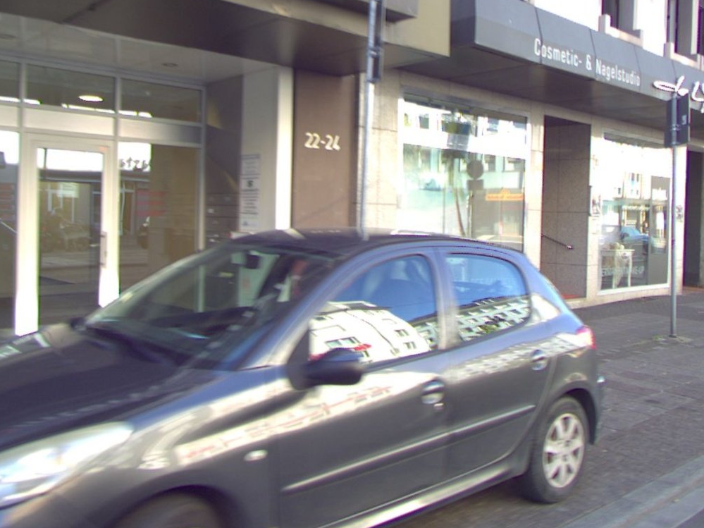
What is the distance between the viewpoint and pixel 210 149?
8.37m

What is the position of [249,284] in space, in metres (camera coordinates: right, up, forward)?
(-0.50, -0.10, 3.39)

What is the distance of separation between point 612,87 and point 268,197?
529 cm

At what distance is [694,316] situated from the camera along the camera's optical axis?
11300 millimetres

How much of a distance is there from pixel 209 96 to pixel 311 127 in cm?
161

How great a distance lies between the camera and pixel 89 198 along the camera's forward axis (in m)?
12.2

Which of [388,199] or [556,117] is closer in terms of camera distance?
[388,199]

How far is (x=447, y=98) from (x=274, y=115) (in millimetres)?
3873

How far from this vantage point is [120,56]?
279 inches

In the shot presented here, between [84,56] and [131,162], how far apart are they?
424 centimetres

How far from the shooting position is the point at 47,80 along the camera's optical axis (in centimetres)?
779

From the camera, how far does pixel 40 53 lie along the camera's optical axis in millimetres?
6962

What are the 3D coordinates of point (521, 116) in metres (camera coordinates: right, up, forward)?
(2.54, 2.15, 10.72)

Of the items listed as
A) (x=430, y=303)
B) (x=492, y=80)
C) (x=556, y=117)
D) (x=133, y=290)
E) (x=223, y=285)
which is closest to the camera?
(x=223, y=285)

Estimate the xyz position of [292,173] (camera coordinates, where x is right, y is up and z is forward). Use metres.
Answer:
(-0.66, 0.96, 7.61)

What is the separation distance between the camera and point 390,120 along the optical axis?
844cm

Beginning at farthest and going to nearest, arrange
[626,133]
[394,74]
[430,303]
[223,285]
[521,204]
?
1. [626,133]
2. [521,204]
3. [394,74]
4. [430,303]
5. [223,285]

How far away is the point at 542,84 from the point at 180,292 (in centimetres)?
821

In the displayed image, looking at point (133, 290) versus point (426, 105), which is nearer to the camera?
point (133, 290)

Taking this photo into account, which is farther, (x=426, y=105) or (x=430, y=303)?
(x=426, y=105)

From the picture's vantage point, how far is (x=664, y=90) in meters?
10.4

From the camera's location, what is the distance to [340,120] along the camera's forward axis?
802 cm

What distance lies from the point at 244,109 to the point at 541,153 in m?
6.57
